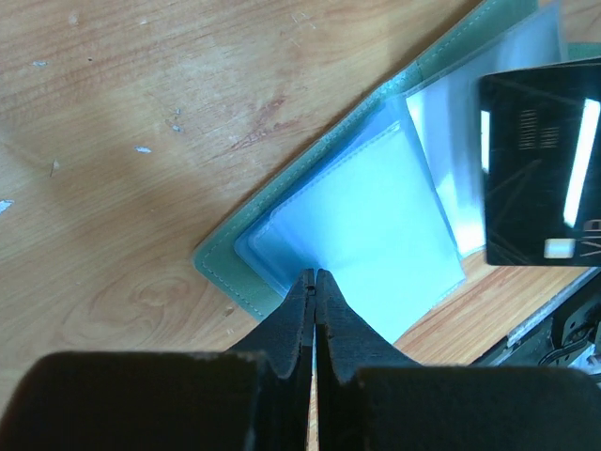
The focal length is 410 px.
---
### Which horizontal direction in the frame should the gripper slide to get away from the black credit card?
Left

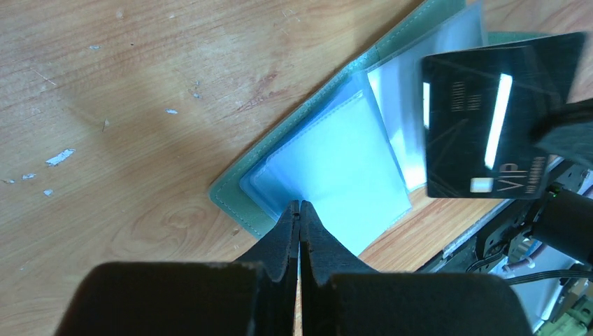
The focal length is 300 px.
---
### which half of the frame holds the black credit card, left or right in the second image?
Right

